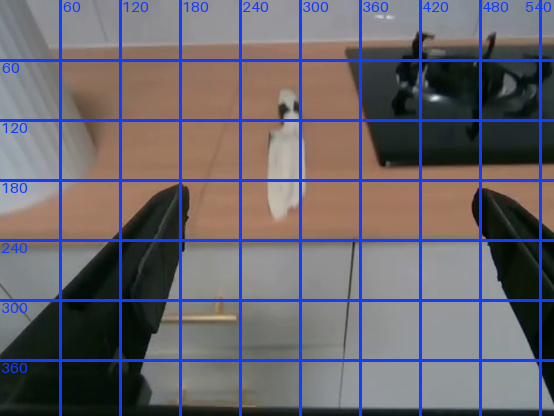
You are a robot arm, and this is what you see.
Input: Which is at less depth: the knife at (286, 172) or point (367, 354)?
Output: The knife at (286, 172)
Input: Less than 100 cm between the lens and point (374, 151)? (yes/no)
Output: Yes
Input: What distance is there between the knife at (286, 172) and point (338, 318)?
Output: Approx. 23.5 cm
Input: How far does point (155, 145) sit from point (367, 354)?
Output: Approx. 43.5 cm
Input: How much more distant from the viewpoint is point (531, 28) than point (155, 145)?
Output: Approx. 29.9 cm
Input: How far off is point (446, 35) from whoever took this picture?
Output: Approx. 78.5 cm
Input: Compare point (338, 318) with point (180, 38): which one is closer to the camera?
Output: Point (338, 318)
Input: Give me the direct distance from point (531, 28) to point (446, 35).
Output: Approx. 18.6 cm
